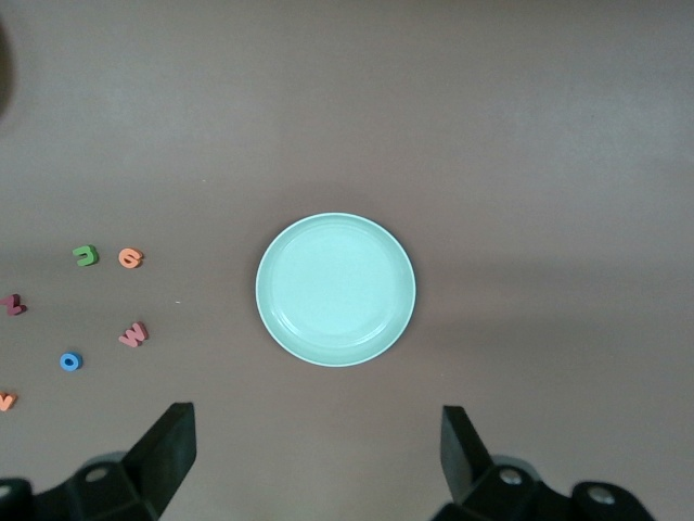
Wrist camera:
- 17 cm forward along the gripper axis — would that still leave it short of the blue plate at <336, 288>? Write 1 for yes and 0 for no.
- 1
